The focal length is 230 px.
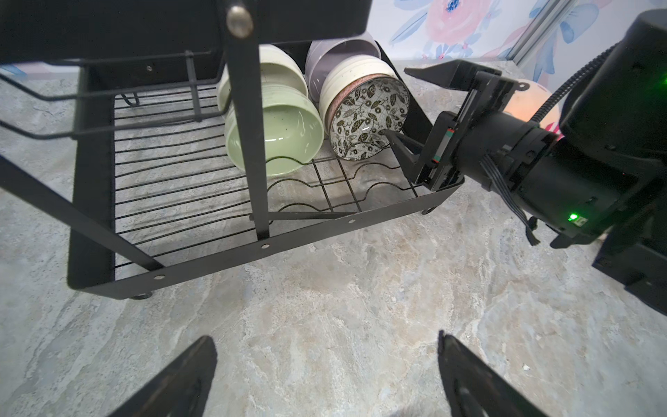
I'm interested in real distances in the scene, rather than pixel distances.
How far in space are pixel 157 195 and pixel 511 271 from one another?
1.602ft

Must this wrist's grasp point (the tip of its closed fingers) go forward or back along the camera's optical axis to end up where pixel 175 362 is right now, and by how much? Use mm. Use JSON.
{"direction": "back", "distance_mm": 19}

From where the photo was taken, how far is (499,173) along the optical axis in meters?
0.189

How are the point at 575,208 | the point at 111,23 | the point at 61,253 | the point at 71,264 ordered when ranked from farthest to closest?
the point at 61,253 → the point at 71,264 → the point at 575,208 → the point at 111,23

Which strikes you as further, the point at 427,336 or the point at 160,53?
the point at 427,336

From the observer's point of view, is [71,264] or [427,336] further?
[427,336]

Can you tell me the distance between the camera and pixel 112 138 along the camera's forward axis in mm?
283

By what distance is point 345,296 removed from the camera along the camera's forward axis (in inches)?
11.07

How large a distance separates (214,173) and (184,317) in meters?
0.171

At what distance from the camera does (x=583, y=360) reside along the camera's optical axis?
0.294m

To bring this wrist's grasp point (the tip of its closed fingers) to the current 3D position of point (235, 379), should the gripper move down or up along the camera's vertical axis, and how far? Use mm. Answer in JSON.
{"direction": "down", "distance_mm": 105}

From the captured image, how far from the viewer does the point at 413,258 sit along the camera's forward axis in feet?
1.034

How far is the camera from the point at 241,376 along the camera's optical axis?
23.3 centimetres

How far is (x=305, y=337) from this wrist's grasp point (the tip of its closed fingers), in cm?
18.1

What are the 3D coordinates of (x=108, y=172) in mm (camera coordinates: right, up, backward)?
(-246, 42, -260)

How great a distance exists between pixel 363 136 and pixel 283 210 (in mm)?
166

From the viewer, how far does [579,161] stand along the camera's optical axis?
0.159 m

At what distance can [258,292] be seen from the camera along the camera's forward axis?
0.268 meters

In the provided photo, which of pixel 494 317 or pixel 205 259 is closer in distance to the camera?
pixel 205 259

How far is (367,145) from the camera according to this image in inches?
14.17

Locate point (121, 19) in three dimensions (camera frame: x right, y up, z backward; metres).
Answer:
(-0.065, 0.057, -0.073)

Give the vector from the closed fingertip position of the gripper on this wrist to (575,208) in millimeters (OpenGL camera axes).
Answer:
(167, 53, -63)

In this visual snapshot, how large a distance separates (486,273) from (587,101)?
24.4cm

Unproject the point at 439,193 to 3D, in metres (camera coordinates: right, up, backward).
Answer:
(0.131, 0.021, -0.277)

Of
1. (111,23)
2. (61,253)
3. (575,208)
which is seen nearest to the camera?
(111,23)

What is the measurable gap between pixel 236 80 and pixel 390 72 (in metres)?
0.249

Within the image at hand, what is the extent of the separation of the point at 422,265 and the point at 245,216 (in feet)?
0.795
